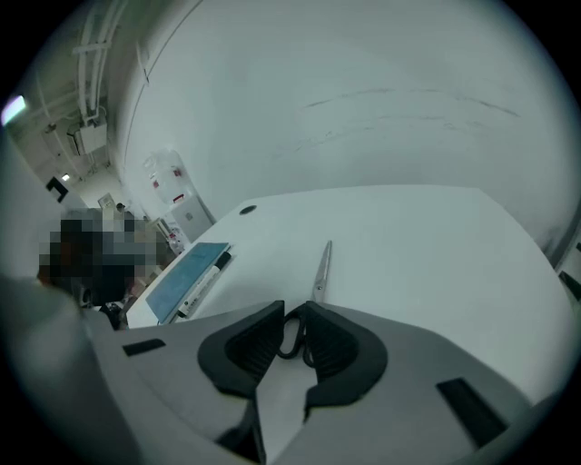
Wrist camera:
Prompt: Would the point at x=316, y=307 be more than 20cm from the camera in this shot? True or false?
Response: false

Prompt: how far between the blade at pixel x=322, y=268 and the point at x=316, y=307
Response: It comes to 10.0cm.

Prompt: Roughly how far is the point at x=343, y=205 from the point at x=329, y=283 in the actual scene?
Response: The distance is about 21.5cm.

